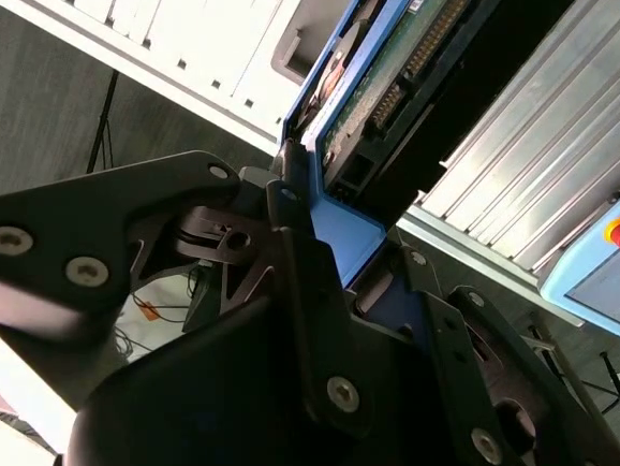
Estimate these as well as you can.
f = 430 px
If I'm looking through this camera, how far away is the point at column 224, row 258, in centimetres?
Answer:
10.9
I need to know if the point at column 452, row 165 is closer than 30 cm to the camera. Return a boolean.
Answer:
false
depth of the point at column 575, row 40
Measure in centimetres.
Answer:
42.5
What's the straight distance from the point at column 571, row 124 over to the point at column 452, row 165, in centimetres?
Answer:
13.5
